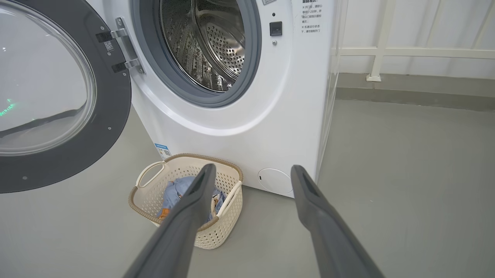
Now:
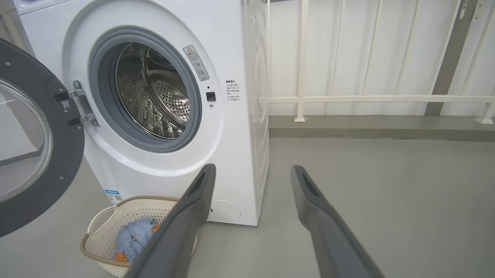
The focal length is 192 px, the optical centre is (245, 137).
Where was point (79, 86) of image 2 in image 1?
[121, 25]
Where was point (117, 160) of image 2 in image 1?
[164, 113]
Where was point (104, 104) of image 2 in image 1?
[147, 47]
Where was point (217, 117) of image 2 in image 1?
[282, 60]
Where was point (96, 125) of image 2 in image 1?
[142, 72]
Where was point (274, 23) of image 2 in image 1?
out of view
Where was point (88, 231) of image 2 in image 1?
[137, 184]
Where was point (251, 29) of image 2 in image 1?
out of view
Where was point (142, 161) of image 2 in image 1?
[189, 116]
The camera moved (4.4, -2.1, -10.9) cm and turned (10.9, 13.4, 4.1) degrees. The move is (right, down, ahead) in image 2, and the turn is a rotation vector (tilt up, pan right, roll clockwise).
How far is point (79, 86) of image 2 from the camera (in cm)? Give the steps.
Match in image 1: (121, 25)
Lens distortion: too large to triangulate
Depth by eye ≈ 52.0 cm
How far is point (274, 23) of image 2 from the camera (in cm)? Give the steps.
Match in image 1: out of view, so can't triangulate
Depth by eye ≈ 109.1 cm
